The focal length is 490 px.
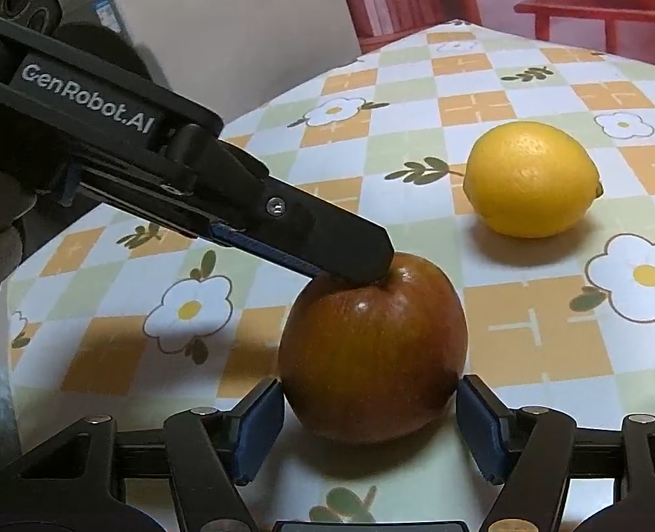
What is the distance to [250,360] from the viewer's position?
0.219m

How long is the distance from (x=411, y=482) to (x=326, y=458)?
0.033 m

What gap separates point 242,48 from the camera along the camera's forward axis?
110.8cm

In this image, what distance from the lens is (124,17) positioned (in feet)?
3.569

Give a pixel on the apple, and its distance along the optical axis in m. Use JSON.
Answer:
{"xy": [374, 354], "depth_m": 0.123}

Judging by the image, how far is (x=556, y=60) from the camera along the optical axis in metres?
0.384

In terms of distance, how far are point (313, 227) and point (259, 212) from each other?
1.5 centimetres

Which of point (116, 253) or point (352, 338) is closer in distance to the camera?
point (352, 338)

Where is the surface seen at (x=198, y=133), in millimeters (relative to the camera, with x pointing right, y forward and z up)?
(-27, 96, 27)

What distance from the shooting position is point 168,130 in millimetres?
97

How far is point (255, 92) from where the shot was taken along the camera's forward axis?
3.884 feet

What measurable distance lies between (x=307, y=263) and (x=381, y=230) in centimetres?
2.1

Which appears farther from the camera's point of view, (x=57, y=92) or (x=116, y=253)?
(x=116, y=253)

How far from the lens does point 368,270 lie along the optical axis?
0.410 feet

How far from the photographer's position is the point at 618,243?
0.202 meters

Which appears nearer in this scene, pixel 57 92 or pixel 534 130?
pixel 57 92

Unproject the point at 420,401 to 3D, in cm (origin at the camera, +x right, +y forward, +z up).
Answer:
(2.5, 12.7, -3.7)

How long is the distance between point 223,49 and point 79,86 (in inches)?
45.83
